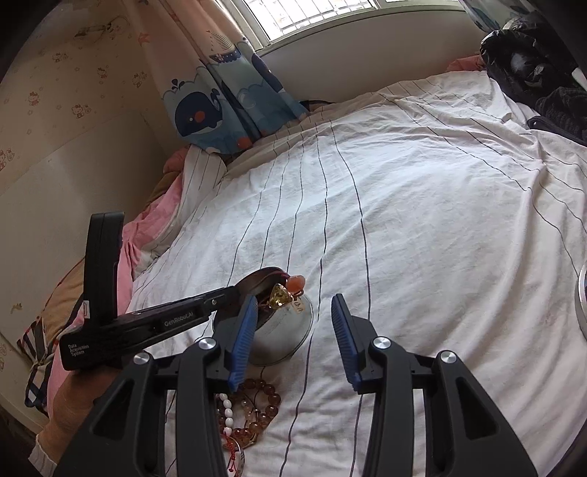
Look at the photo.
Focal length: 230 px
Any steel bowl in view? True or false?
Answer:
True.
